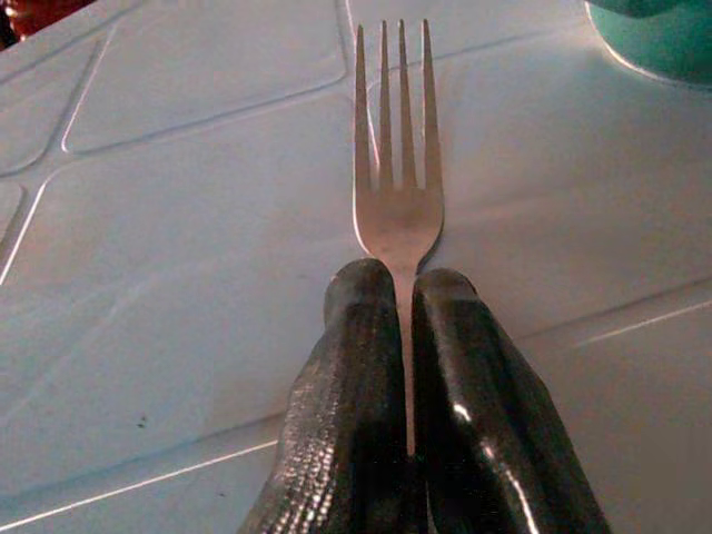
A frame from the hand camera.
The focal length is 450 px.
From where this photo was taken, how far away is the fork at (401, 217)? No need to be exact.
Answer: That's 117 mm.
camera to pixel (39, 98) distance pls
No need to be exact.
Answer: I'd say 161 mm.
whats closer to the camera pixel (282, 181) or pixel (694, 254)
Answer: That's pixel (694, 254).
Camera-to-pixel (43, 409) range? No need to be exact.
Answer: I'd estimate 98 mm.
